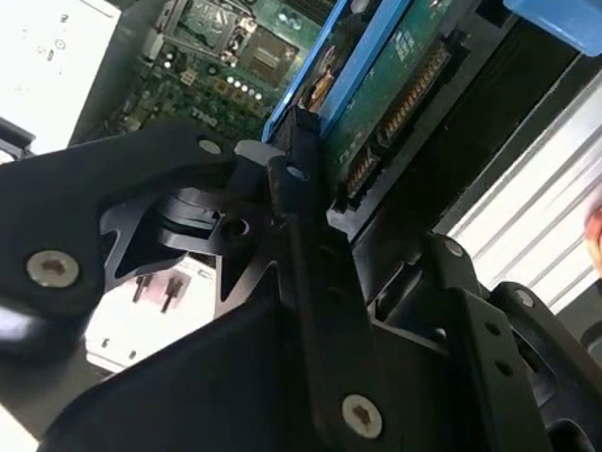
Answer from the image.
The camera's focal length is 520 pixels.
The photo places the surface at (189, 157) at a depth of 10.2 cm.
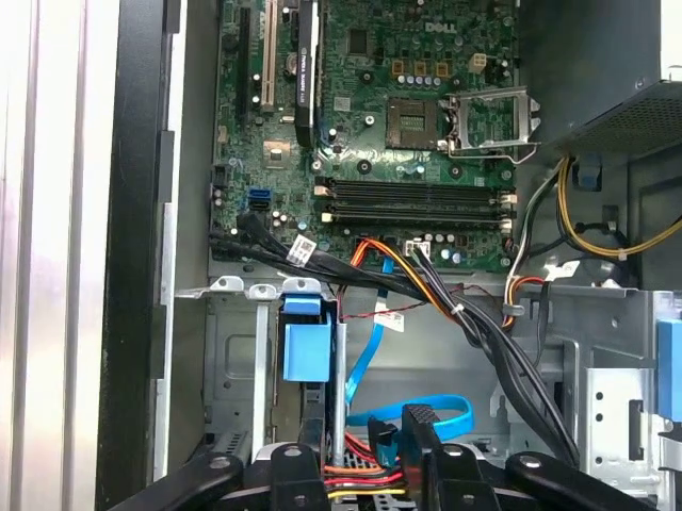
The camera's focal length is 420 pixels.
The photo places the surface at (499, 429) at a depth of 35.8 cm.
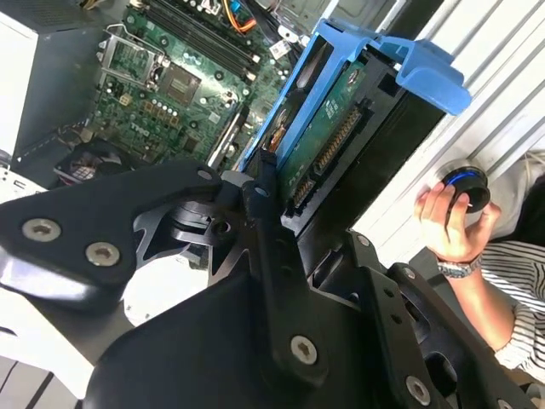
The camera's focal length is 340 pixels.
The photo places the surface at (244, 110) at a depth of 39.2 cm.
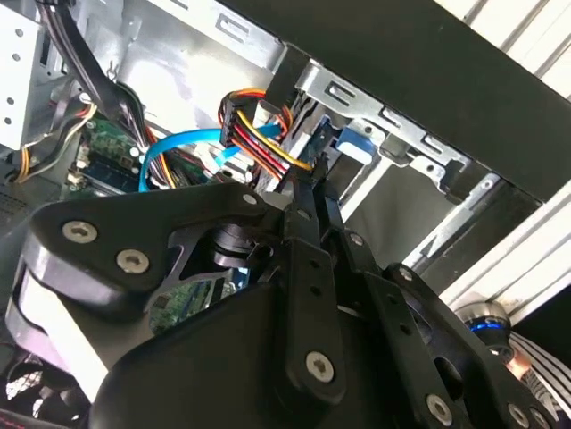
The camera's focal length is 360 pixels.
The photo places the surface at (509, 315) at a depth of 43.7 cm.
